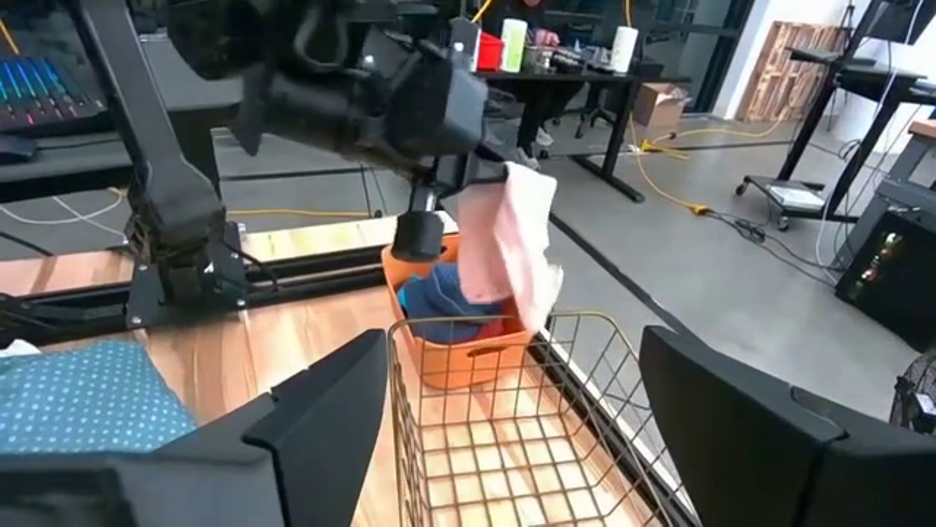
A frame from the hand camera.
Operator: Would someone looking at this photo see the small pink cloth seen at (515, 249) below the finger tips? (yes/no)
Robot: No.
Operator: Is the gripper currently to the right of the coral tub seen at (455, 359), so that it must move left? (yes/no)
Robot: Yes.
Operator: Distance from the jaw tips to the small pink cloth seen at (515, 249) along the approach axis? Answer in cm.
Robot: Still 27.3 cm.
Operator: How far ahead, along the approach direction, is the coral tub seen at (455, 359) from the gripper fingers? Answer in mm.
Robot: About 330 mm.
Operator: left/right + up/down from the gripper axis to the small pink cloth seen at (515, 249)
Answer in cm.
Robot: Move the gripper 2.0 cm to the right and 6.8 cm down.
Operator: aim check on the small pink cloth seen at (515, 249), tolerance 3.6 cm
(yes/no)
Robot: No.
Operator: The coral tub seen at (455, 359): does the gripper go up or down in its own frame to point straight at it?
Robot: For pointing at the coral tub seen at (455, 359), the required vertical shift in gripper coordinates is down.
